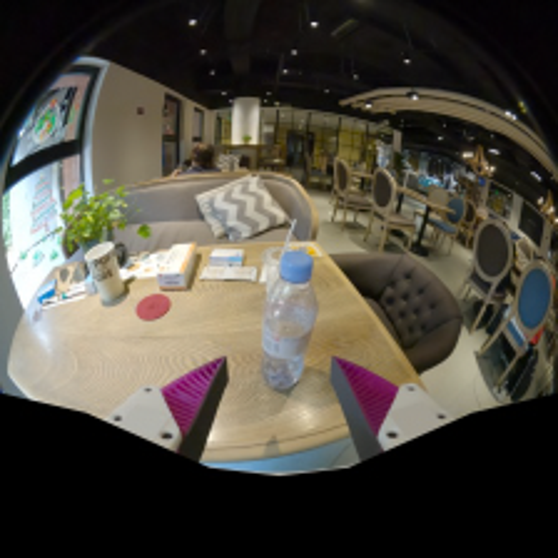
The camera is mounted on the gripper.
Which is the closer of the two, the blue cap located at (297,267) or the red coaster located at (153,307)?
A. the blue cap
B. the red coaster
A
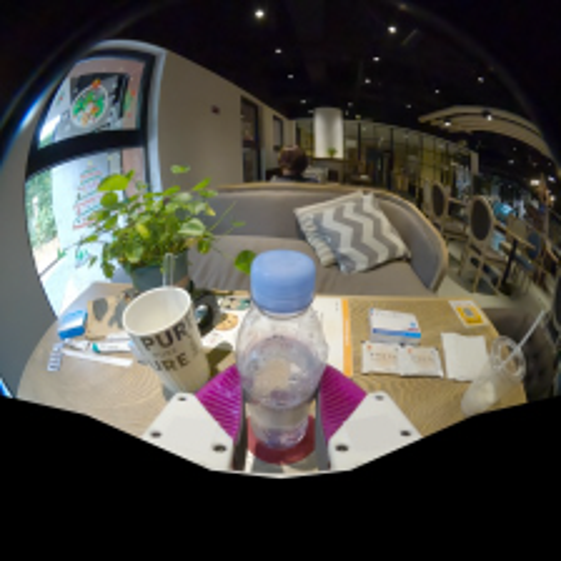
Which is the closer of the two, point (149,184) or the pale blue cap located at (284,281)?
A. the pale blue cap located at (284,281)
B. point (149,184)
A
